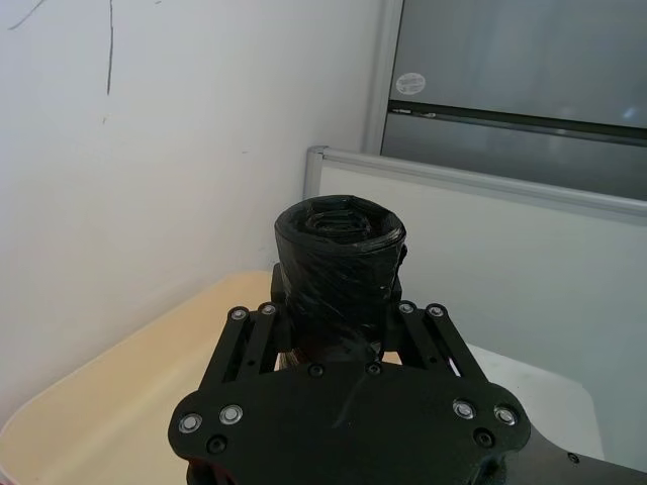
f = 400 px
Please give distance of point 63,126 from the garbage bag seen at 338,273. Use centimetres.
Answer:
About 33.6 cm
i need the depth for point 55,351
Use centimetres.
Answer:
About 40.5 cm
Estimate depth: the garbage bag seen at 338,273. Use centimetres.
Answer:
About 14.8 cm
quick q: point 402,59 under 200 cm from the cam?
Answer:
Yes
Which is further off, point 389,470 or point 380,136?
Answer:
Point 380,136
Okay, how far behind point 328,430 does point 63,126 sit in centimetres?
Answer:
About 24.4 cm
